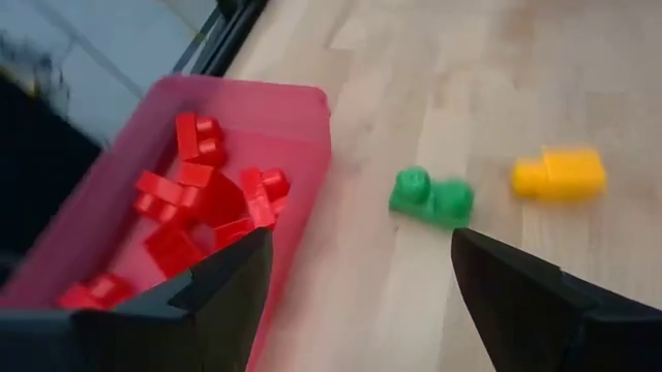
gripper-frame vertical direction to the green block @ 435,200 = down
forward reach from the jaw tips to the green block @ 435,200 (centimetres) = 14.1
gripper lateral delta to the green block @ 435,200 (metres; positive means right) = +0.068
